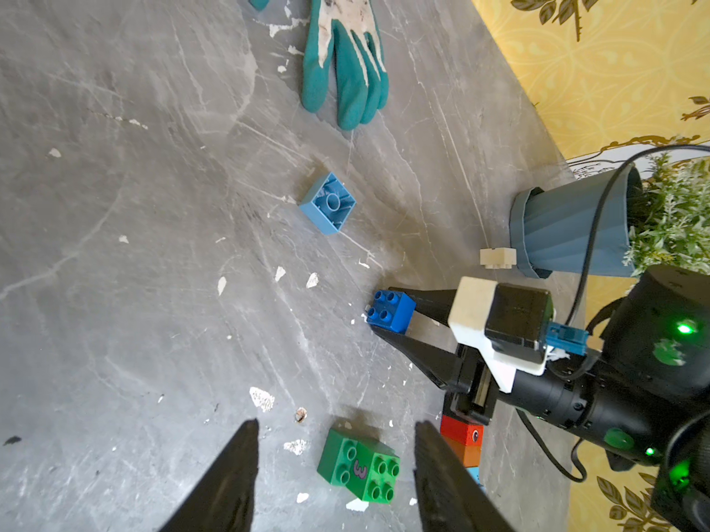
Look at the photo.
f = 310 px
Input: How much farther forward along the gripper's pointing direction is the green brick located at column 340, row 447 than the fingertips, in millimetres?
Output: 88
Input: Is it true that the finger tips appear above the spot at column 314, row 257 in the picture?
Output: no
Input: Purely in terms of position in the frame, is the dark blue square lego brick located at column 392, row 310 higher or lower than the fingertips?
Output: higher
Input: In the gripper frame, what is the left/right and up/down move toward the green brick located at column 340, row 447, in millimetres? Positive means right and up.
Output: 7, -135
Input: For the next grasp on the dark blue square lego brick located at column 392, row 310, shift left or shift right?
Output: right
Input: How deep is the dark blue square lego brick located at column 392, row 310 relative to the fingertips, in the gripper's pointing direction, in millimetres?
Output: 155
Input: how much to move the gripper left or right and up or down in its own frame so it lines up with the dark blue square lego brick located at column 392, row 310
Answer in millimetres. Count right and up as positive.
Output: 52, -62
